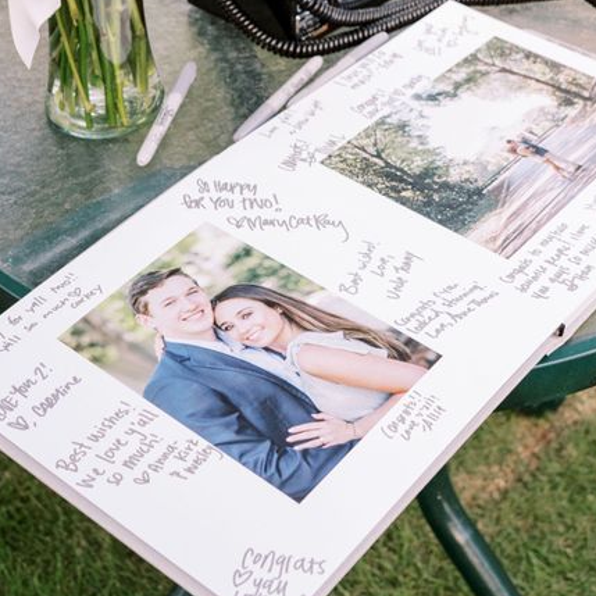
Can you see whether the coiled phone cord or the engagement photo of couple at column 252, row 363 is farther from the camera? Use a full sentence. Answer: Looking at the coiled phone cord and the engagement photo of couple at column 252, row 363, the one further back is the coiled phone cord.
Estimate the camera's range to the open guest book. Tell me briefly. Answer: The depth of the open guest book is 4.3 ft.
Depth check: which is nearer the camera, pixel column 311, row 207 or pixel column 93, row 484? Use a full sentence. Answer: For pixel column 311, row 207 versus pixel column 93, row 484, closer to the camera is pixel column 93, row 484.
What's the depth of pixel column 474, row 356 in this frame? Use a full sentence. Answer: Along the camera's viewing axis, pixel column 474, row 356 is 4.1 ft out.
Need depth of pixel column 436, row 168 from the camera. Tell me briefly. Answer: Pixel column 436, row 168 sits 4.7 ft from the camera.
